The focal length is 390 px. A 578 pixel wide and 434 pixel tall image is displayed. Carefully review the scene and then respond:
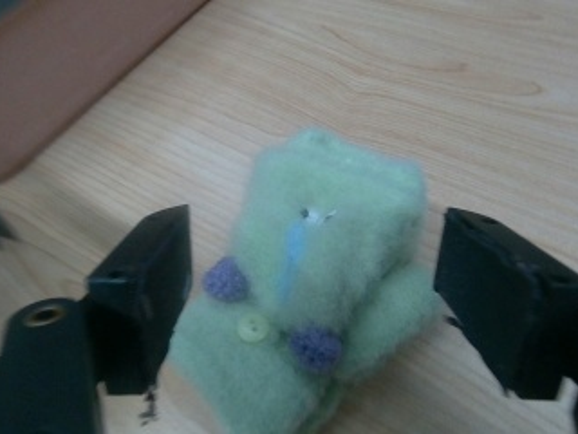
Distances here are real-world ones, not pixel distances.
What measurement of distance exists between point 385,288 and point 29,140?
0.219 m

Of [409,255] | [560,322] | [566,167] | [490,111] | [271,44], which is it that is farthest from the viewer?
[271,44]

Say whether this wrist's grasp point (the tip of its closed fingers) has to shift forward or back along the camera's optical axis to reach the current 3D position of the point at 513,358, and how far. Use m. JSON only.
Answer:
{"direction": "back", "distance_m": 0.039}

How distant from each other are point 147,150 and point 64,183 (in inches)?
2.02

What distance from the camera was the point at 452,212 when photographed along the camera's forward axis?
95mm

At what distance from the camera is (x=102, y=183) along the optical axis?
8.67 inches

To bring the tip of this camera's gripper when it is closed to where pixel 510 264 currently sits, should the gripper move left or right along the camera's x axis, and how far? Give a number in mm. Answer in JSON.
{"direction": "right", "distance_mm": 36}

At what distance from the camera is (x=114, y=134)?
0.239m

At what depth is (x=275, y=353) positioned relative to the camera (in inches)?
5.26

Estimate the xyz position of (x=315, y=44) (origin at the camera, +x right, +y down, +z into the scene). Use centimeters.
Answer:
(1.7, -11.5, 26.1)

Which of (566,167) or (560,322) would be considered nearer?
(560,322)

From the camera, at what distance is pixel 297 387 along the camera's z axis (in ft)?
0.421

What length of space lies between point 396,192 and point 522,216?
8.5 centimetres

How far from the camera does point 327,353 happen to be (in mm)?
126

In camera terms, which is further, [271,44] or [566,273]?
[271,44]

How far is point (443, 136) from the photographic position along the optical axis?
21.1 centimetres

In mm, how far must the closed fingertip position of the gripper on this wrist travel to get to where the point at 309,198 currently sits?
34

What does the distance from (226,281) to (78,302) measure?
77 mm

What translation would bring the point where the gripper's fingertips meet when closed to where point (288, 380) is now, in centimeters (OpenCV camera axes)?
(-0.5, 4.7, 1.7)

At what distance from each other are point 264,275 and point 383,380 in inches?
2.53

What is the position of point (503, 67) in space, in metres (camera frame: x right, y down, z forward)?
(0.125, -0.087, 0.232)

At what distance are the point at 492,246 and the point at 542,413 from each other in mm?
104

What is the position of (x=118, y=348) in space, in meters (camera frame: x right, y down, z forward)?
(-0.031, 0.024, 0.069)

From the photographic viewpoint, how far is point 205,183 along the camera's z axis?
0.212 meters

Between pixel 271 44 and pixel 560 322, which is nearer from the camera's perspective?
pixel 560 322

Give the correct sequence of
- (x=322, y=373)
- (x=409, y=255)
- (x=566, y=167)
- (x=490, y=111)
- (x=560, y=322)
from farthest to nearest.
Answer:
1. (x=490, y=111)
2. (x=566, y=167)
3. (x=409, y=255)
4. (x=322, y=373)
5. (x=560, y=322)

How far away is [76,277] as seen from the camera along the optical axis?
0.628ft
